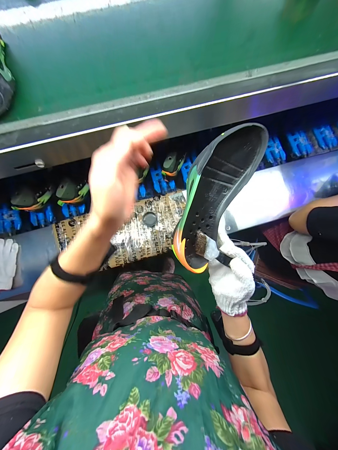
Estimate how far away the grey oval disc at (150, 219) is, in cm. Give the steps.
Opposite edges: (149, 211), (149, 227)
Physical size ≈ 6.7 cm
Size in pixels = 227 - 211 = 16 px
Focal length ≈ 160 px
Depth = focal length · physical size / size in pixels = 160 · 6.7 / 16 = 67.0 cm
